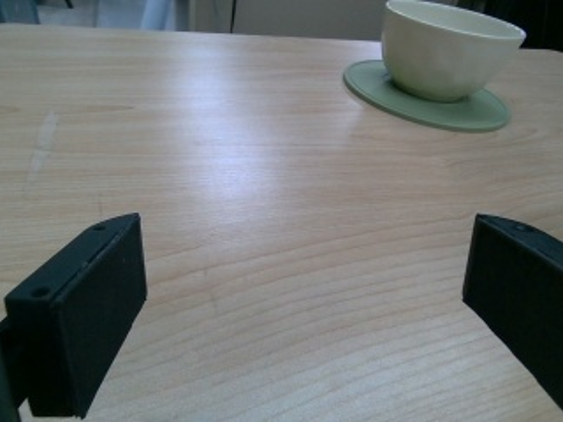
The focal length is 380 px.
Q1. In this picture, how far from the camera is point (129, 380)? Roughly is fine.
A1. 13 cm or so.

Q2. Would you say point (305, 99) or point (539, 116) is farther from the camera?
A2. That would be point (539, 116).

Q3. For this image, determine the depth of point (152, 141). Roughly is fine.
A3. Estimated at 24 cm.

